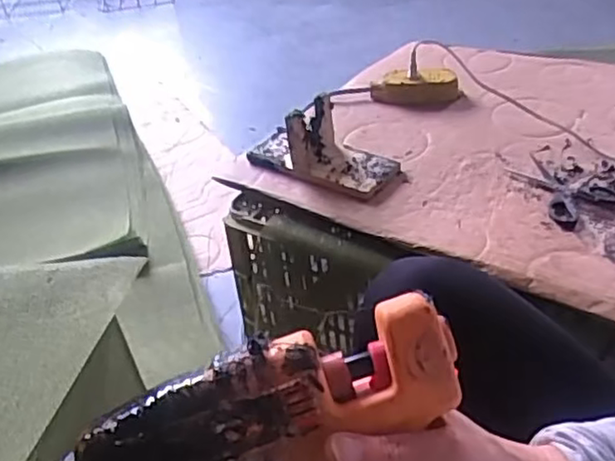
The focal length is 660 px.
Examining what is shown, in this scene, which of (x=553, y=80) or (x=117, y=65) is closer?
(x=553, y=80)

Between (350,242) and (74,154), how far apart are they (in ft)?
3.044

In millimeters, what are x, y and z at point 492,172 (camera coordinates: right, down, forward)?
(237, -74, 834)

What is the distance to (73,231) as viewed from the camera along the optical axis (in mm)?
1367

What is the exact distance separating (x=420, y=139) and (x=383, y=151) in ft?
0.190

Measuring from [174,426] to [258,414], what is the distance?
3.3cm

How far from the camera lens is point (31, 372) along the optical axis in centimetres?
33.3

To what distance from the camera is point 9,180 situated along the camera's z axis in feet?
4.860

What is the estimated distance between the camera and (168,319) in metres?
1.097

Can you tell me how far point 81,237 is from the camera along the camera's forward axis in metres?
1.358

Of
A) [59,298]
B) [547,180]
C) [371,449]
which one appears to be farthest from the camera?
[547,180]

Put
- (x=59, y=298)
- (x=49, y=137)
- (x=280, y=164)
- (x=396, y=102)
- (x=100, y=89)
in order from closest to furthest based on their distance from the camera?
(x=59, y=298) → (x=280, y=164) → (x=396, y=102) → (x=49, y=137) → (x=100, y=89)

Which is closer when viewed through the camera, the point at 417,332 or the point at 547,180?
the point at 417,332

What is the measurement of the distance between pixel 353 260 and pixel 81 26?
2009 millimetres

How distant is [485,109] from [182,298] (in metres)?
0.582

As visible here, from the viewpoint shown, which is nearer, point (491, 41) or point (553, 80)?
point (553, 80)

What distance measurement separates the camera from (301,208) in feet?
2.741

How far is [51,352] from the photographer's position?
0.342m

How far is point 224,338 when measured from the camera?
42.56 inches

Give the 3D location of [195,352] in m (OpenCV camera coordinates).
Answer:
(-0.172, 0.190, 1.047)

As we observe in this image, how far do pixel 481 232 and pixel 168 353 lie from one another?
21.31 inches

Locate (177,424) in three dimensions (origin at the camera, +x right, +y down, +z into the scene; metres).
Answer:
(-0.051, 0.077, 0.268)

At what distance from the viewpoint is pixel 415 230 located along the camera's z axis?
2.490 feet
